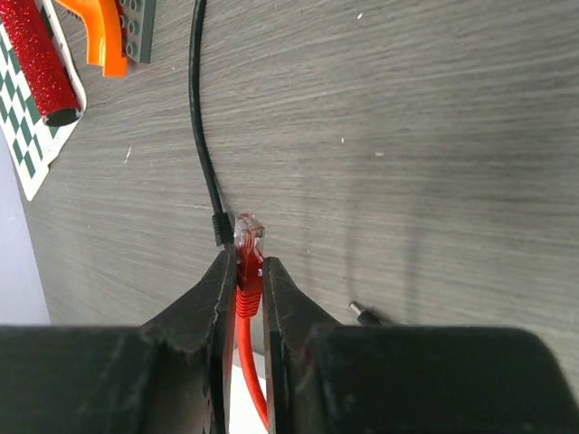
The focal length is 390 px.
Comparing the surface at (x=75, y=259) with the surface at (x=42, y=282), the object at greater depth is the surface at (x=42, y=282).
Comparing the surface at (x=456, y=123) with the surface at (x=309, y=183), the object at greater depth is the surface at (x=309, y=183).
Comparing the surface at (x=219, y=395) with the surface at (x=297, y=195), the object at greater depth is the surface at (x=297, y=195).
